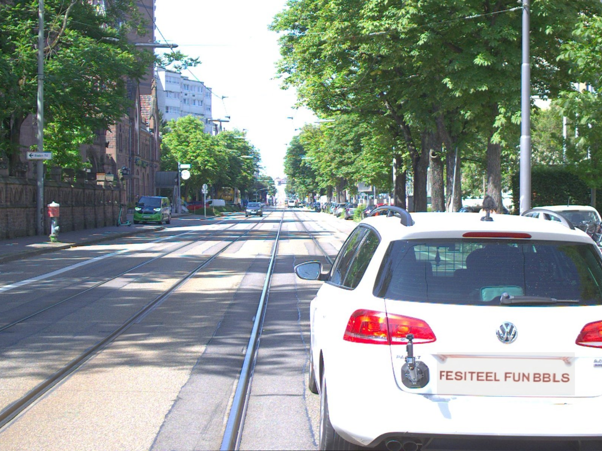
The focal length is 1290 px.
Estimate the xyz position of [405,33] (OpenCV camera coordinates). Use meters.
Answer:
(3.20, -5.84, 39.45)

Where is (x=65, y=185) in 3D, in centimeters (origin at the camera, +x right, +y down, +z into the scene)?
(-1007, -168, 5492)

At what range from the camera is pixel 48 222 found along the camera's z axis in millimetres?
50740

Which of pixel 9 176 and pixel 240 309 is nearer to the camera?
pixel 240 309

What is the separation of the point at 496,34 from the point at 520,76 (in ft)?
4.87

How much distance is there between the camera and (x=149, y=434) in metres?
8.49

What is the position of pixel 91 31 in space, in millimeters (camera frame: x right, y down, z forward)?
(-10382, -9597, 63914)

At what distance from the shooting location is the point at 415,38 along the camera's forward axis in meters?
43.5

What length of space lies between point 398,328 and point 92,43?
174 feet

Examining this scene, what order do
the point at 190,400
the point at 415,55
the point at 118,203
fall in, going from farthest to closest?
the point at 118,203 > the point at 415,55 > the point at 190,400

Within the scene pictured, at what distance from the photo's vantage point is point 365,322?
6317 mm

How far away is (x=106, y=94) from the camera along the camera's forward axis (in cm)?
5706

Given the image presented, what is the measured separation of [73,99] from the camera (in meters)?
55.4

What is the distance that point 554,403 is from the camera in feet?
19.5

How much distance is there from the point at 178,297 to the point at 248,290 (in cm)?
224

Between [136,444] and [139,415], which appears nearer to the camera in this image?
[136,444]

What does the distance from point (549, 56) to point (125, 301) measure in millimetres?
23653

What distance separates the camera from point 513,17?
34.5m

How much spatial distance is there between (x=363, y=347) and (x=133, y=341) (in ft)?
27.4

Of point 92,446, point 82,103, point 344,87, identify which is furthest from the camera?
point 344,87

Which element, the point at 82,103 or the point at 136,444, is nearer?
the point at 136,444

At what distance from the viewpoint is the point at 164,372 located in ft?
37.1

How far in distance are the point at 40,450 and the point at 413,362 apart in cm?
287
